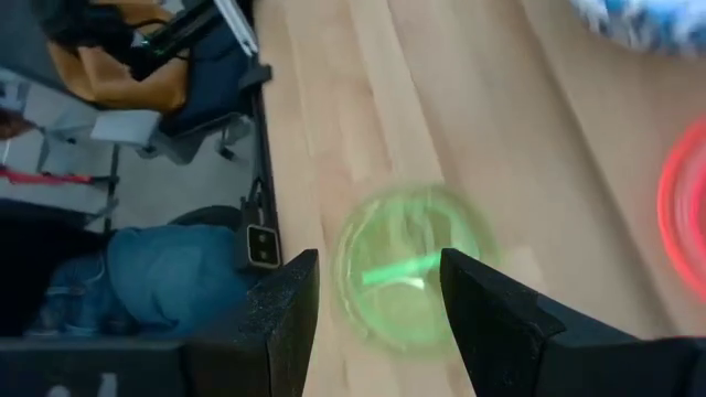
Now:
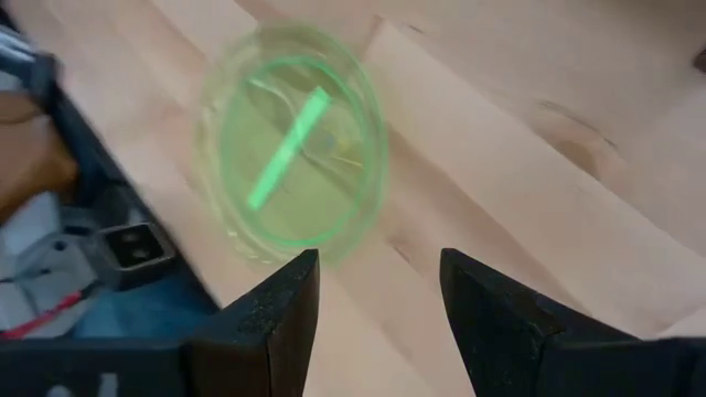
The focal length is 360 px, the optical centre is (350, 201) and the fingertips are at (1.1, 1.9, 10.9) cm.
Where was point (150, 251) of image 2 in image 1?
[269, 257]
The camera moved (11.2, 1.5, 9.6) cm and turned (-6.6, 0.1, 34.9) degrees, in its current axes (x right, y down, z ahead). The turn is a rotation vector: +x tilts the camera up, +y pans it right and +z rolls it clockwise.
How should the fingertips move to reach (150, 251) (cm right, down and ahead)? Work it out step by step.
Same point in image 1: (269, 257)
Lens distortion: small
With the camera's turn undone = (269, 257) rotated by (6.6, -0.1, -34.9) degrees = (304, 253)
Shift in x = 304 − 150 = 154 px
Pixels from centre = 304 − 350 = -46 px
Depth = (focal length × move right − pixels from centre × move ahead) ÷ shift = (360 × 11.2 − (-46) × 9.6) ÷ 154 = (4032 − (-441.6)) ÷ 154 = 4473.6 ÷ 154 = 29.0 cm
Right of the camera ≈ -16.3 cm
Down from the camera ≈ 4.1 cm
From the fingertips = (right, down, depth) − fingertips = (-16.3, 4.1, 29.0) − (1.1, 1.9, 10.9) = (-17.4, 2.2, 18.1) cm
Between the fingers? no
